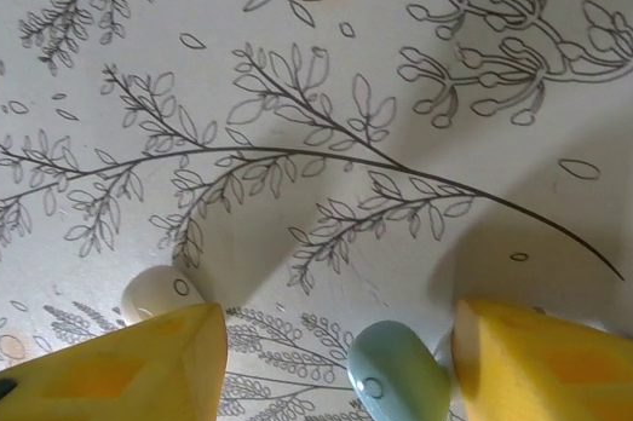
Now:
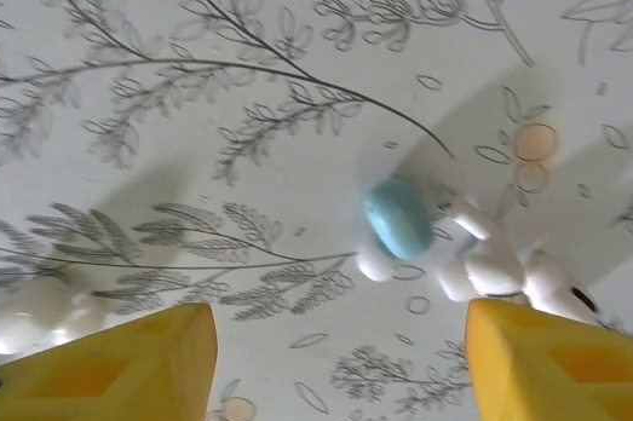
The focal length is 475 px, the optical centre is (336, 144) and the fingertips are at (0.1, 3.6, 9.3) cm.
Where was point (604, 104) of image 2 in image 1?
out of view
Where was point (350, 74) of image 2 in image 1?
[453, 159]
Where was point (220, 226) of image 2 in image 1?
[299, 339]
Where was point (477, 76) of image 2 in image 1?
out of view
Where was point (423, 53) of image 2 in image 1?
[567, 126]
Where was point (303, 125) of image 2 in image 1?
[391, 225]
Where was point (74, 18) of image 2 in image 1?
[128, 106]
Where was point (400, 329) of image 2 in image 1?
out of view
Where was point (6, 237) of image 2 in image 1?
[96, 325]
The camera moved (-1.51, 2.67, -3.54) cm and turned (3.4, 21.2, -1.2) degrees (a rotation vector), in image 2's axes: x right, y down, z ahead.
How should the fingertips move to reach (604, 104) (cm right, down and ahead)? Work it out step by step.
Match in image 1: out of view, so can't triangulate
Depth by eye ~ 13.3 cm
Right of the camera = (x - centre x) * depth / focal length = (604 - 336) * 13.3 / 475 = 7.5 cm
Down from the camera = (y - centre y) * depth / focal length = (104 - 144) * 13.3 / 475 = -1.1 cm
Offset = (right, down, depth) - fingertips = (7.5, -1.1, 13.3) - (0.1, 3.6, 9.3) = (7.4, -4.7, 4.0) cm
Between the fingers? no
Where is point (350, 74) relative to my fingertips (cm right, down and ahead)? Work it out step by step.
Match in image 1: (453, 159)
Lens distortion: small
Without the rotation = (453, 159) rotated by (-3.4, -21.2, 1.2) degrees = (274, 188)
Parallax in y = 188 - 74 = 114 px
Pixels from centre = 188 - 144 = 44 px
Depth = (focal length * move down - pixels from centre * move ahead) / parallax = (475 * 2.67 - 44 * (-3.54)) / 114 = (1268.25 - (-155.76)) / 114 = 1424.01 / 114 = 12.5 cm
Right of the camera = (x - centre x) * depth / focal length = (350 - 336) * 12.5 / 475 = 0.4 cm
Down from the camera = (y - centre y) * depth / focal length = (74 - 144) * 12.5 / 475 = -1.8 cm
Offset = (right, down, depth) - fingertips = (0.4, -1.8, 12.5) - (0.1, 3.6, 9.3) = (0.3, -5.4, 3.2) cm
Between the fingers? no
